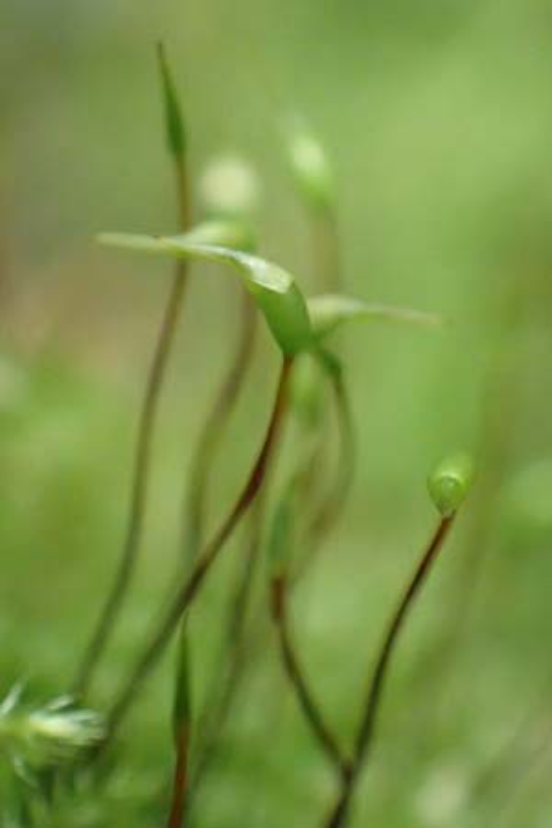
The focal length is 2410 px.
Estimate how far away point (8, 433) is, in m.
0.07
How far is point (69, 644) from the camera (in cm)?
6.0
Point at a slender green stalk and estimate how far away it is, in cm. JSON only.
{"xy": [146, 413], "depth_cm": 5.2}
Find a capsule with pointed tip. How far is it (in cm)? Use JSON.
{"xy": [451, 483], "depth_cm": 4.4}
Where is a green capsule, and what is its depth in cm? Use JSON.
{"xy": [253, 276], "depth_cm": 4.3}
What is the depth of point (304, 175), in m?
0.05
